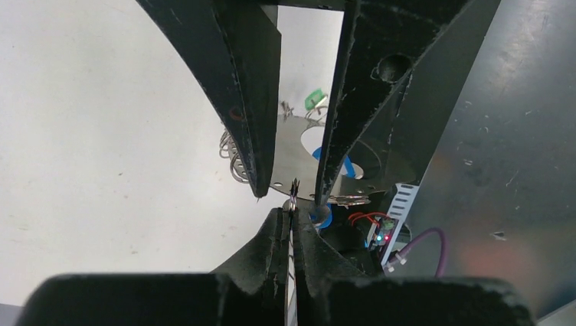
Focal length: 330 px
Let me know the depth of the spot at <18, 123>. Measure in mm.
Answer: The spot at <18, 123> sits about 420 mm away.
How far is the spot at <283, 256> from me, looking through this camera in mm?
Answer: Roughly 90 mm.
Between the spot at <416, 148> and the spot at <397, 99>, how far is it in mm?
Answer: I get 71 mm.
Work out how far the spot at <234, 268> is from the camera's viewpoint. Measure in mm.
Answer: The spot at <234, 268> sits about 79 mm away.
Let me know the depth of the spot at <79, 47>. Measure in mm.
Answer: Close to 380 mm.
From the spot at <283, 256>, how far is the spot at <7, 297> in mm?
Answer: Best guess: 684 mm.
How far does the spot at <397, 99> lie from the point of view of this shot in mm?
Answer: The camera is 398 mm from the spot at <397, 99>.
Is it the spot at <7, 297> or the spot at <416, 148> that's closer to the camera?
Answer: The spot at <416, 148>, it seems.
